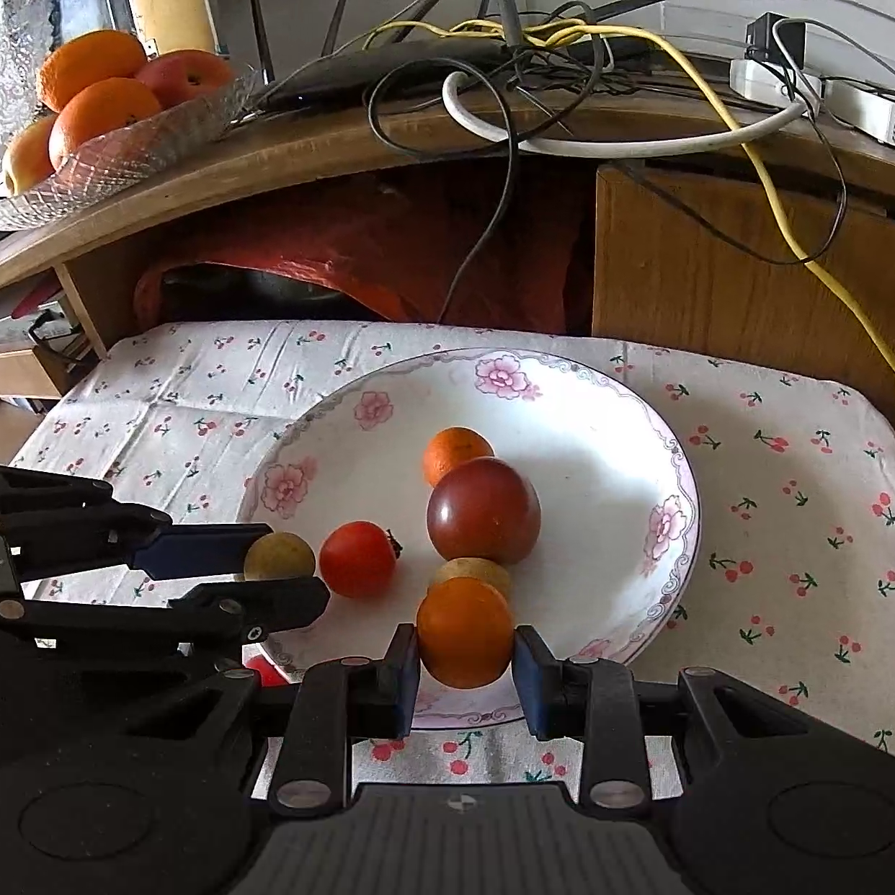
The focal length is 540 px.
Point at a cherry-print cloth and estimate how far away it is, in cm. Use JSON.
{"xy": [808, 593], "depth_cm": 18.2}
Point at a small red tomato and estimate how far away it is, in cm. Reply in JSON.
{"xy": [359, 554], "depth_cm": 19.3}
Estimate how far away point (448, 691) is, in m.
0.168
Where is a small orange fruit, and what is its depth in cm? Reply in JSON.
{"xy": [463, 619], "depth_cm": 14.1}
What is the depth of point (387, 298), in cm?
32.8
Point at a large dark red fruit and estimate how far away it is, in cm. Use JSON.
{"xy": [483, 511], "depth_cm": 18.2}
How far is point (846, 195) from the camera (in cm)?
16.5
